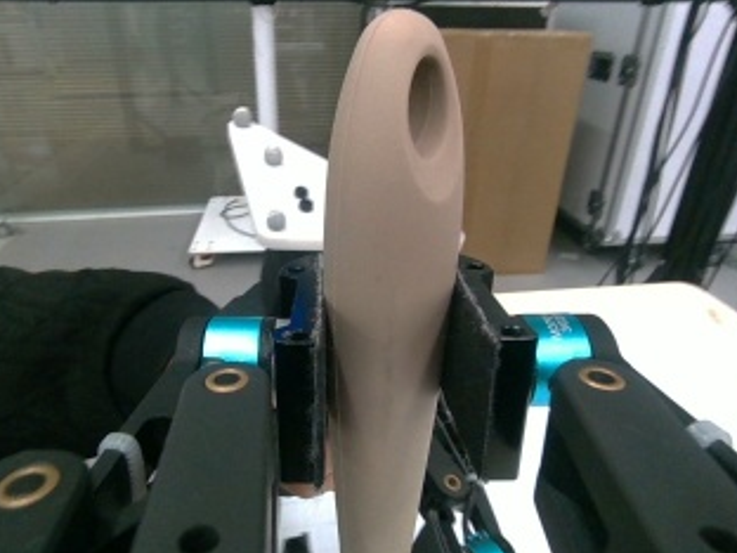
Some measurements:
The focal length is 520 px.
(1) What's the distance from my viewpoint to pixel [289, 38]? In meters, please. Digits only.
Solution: 2.317
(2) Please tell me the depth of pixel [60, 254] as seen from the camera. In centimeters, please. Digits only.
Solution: 222.0
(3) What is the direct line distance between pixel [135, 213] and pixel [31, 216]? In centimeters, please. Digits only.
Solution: 50.7
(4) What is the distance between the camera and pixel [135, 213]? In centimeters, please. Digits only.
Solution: 262.9
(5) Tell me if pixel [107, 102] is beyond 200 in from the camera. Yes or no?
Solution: no
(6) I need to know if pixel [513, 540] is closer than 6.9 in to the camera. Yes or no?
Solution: no
